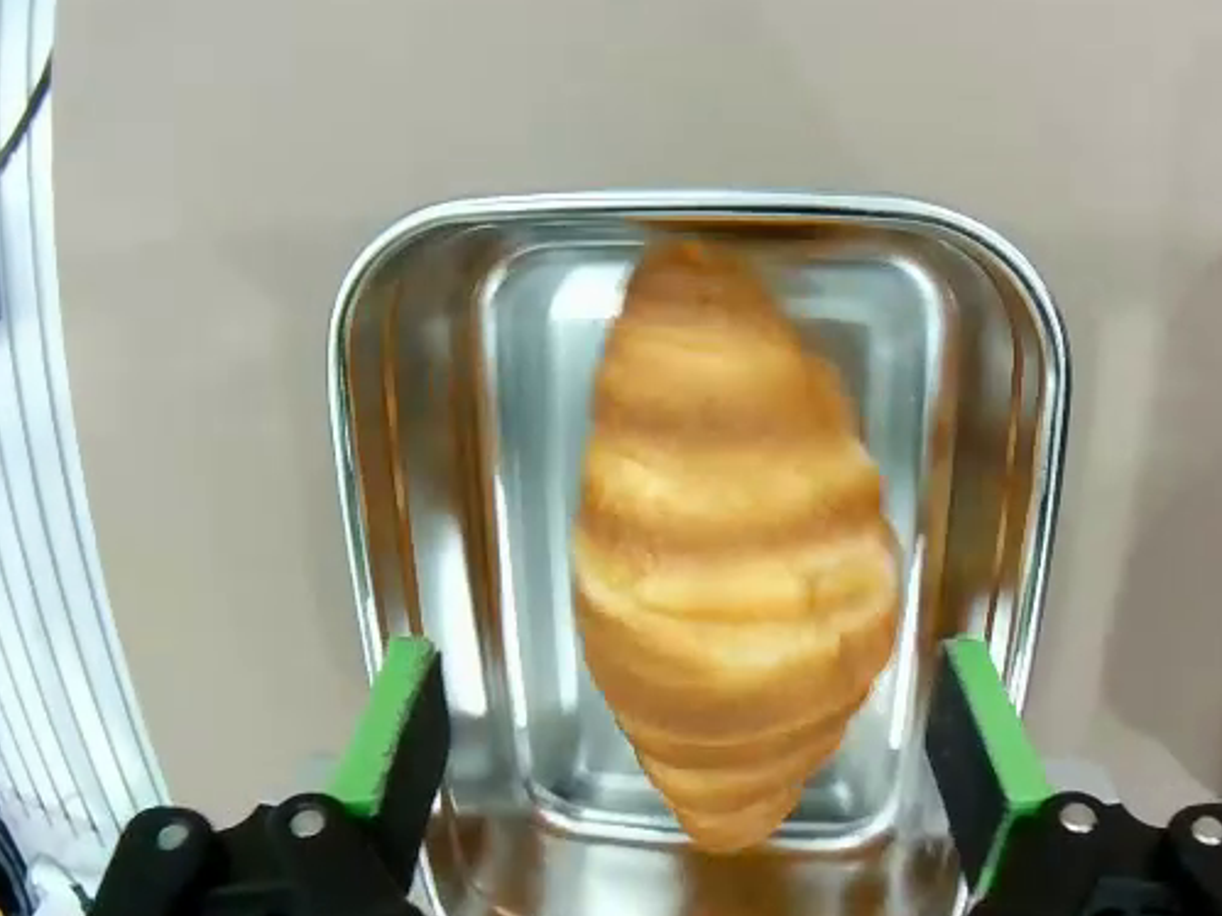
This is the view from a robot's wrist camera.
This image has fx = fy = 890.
What depth does the camera see the croissant located at [733, 547] at (inches)? Round it. Tell me briefly.
6 in from the camera.
Exceeds 3.2 in in width: the croissant located at [733, 547]? True or false?
false
Estimate how far from the lens the steel container located at [368, 373] is. In inches, please. Round it. Tell me briefly.
Estimated at 6 in.
